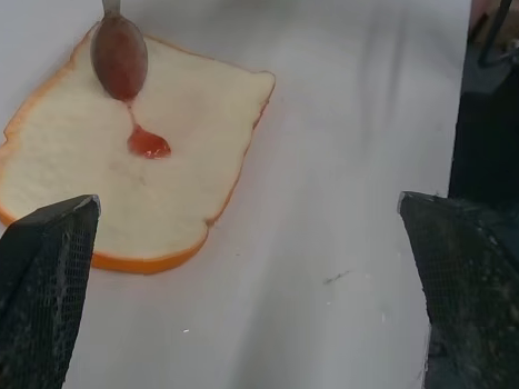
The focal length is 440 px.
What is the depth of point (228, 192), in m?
0.214
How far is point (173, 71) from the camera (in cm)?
26.7
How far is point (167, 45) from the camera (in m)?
0.282
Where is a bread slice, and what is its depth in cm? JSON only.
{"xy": [138, 161], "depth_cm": 22.0}
